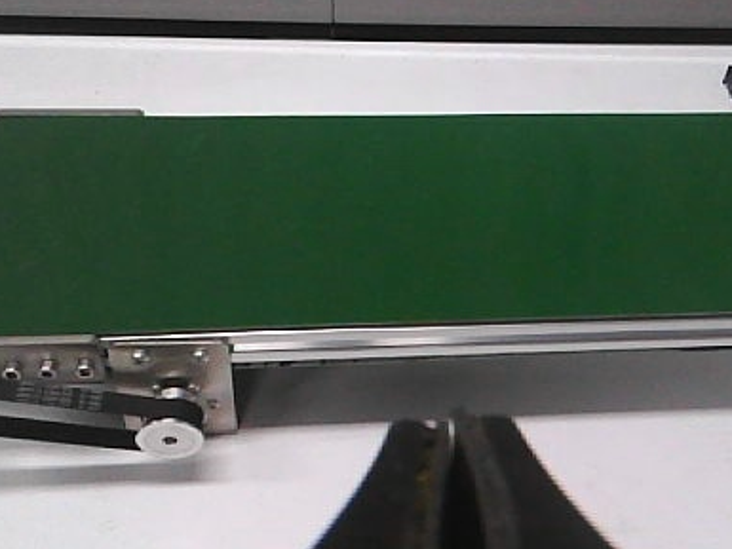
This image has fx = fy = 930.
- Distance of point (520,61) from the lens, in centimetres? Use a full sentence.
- Point (520,61) appears at a camera distance of 66.4cm.
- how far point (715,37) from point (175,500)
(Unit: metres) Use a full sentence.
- The direct distance between point (715,37) and point (175,500) works out to 0.514m.
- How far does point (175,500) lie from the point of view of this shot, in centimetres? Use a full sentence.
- Point (175,500) has a depth from the camera of 42.2cm.
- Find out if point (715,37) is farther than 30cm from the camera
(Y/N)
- Y
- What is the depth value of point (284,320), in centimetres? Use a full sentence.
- Point (284,320) sits 40.4cm from the camera.
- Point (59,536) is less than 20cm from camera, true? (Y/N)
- N
